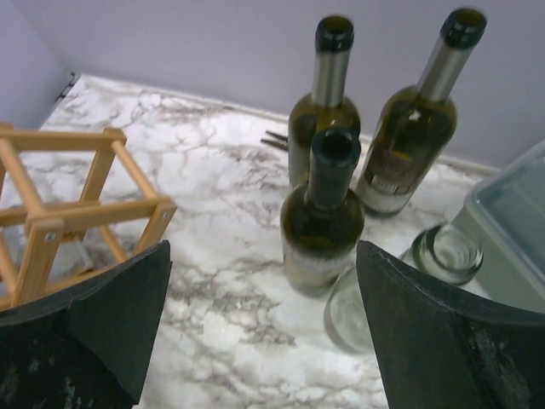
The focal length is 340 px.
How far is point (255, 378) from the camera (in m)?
0.408
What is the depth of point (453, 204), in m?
0.494
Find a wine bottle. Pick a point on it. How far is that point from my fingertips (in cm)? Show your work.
Where the fingertips would meet: at (261, 250), depth: about 14.9 cm
Wine bottle: at (322, 212), depth: about 25.7 cm
Ahead = object depth - fingertip depth = 25.7 - 14.9 = 10.8 cm
Right of the fingertips: about 4.2 cm
Down from the fingertips: about -1.5 cm
Straight-line distance = sqrt(ahead^2 + right^2 + down^2) = sqrt(10.8^2 + 4.2^2 + (-1.5)^2) = 11.7 cm
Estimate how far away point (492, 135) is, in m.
0.472
